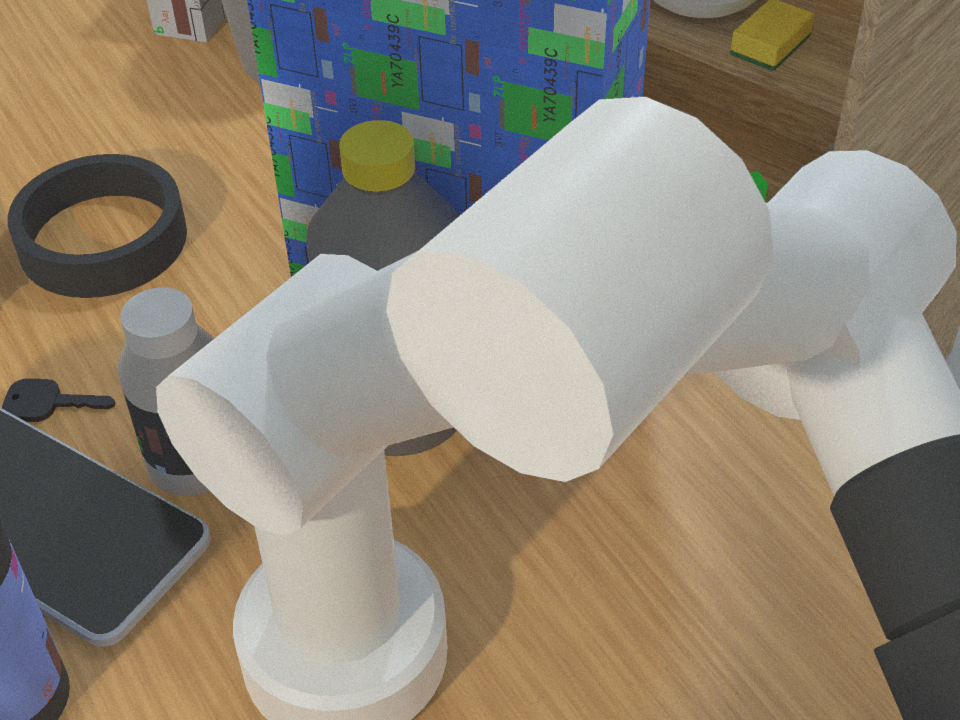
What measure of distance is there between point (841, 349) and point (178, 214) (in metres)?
0.421

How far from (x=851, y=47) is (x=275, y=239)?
112.9 centimetres

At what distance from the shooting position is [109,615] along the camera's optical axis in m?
0.589

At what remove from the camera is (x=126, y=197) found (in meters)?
0.792

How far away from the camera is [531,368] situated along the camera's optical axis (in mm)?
309

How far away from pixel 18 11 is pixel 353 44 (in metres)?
0.434

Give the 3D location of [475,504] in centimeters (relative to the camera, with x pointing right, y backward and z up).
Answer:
(-0.2, -63.7, -6.6)

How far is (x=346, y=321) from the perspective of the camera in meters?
0.388

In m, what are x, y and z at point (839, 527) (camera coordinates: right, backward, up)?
(0.115, -0.446, -0.053)

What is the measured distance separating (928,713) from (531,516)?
249 mm

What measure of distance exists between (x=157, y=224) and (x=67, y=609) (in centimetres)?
23.0

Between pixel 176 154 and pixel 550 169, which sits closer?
pixel 550 169

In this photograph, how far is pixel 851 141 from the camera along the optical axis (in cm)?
116.8

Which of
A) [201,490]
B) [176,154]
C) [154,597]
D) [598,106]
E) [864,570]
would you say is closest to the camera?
[598,106]

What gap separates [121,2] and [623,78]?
474mm

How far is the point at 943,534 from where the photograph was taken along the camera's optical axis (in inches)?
16.28

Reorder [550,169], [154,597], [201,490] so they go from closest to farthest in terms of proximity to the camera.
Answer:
[550,169] < [154,597] < [201,490]

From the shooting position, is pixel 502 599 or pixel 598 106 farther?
pixel 502 599

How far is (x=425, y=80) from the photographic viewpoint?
587 millimetres

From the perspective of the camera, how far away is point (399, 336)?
0.336 m

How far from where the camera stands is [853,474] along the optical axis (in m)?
0.437

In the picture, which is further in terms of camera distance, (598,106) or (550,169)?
(598,106)

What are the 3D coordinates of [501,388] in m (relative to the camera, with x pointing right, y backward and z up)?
(0.005, -0.321, -0.007)
